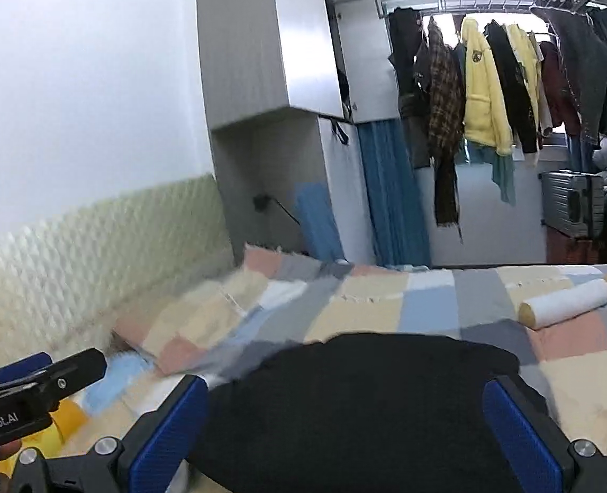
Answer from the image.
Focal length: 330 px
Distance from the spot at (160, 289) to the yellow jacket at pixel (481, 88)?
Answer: ~5.3 ft
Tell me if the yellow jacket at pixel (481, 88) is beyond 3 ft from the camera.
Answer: yes
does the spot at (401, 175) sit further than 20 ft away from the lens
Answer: no
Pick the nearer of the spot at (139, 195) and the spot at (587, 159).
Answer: the spot at (139, 195)
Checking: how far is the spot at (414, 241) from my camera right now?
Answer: ~8.0 ft
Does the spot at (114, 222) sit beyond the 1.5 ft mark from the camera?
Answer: yes
